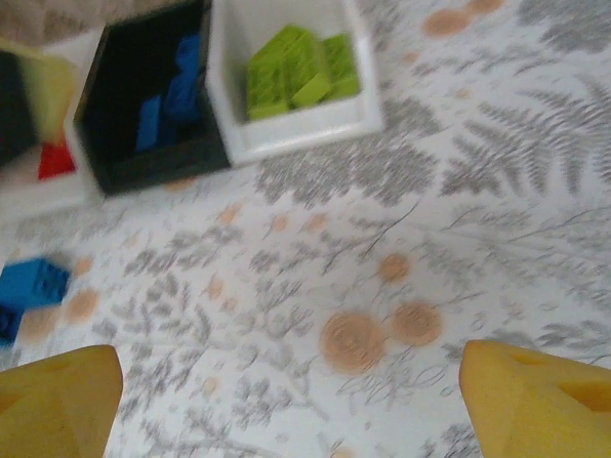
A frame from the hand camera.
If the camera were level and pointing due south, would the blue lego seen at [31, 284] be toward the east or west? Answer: East.
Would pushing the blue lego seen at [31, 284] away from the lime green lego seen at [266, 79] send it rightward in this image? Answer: No.
